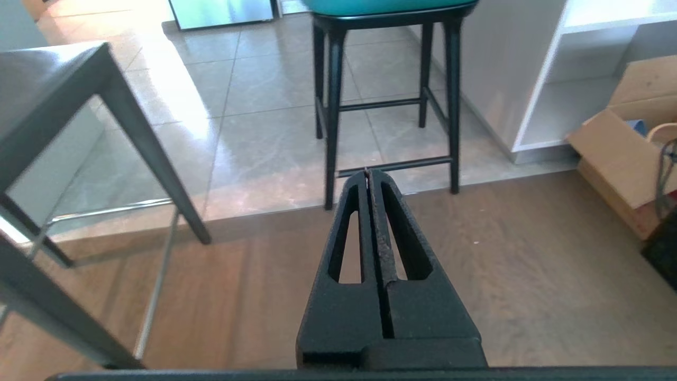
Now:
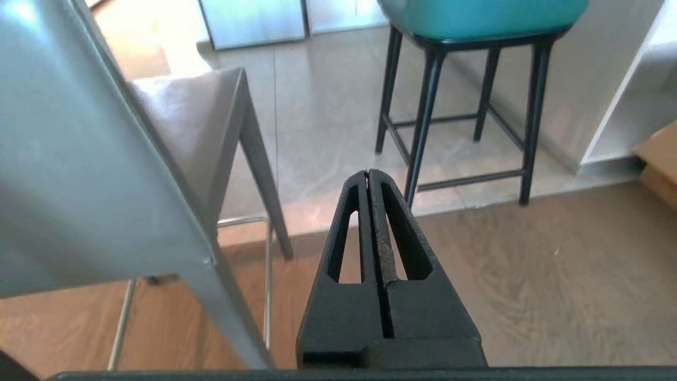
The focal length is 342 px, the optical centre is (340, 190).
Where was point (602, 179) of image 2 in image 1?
[540, 168]
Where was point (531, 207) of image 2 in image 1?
[461, 195]
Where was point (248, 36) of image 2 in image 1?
[214, 17]
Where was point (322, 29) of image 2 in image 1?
[292, 9]
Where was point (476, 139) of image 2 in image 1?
[421, 125]
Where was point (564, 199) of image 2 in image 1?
[497, 187]
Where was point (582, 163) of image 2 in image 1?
[514, 151]
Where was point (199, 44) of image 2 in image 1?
[165, 24]
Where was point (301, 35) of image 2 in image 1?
[269, 15]
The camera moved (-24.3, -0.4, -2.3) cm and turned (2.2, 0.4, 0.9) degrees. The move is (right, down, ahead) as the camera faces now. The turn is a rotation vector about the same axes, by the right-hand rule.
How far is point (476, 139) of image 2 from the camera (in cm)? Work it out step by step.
In image 1: (421, 125)
Lens distortion: small
Corrected for the turn = (421, 125) rotated by (-2.2, -0.4, -0.9) degrees = (417, 137)
Parallax in x = 417 - 476 = -59 px
Pixels from centre = 417 - 340 = 77 px
Depth = (focal length * move right - pixels from centre * move ahead) / parallax = (342 * (-24.3) - 77 * (-2.3)) / (-59) = (-8310.6 - (-177.1)) / (-59) = -8133.5 / (-59) = 137.9 cm
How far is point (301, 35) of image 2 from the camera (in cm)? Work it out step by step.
In image 1: (269, 15)
Lens distortion: small
Corrected for the turn = (269, 15) rotated by (-2.2, -0.4, -0.9) degrees = (265, 32)
Parallax in x = 265 - 301 = -36 px
Pixels from centre = 265 - 340 = -75 px
Depth = (focal length * move right - pixels from centre * move ahead) / parallax = (342 * (-24.3) - (-75) * (-2.3)) / (-36) = (-8310.6 - 172.5) / (-36) = -8483.1 / (-36) = 235.6 cm
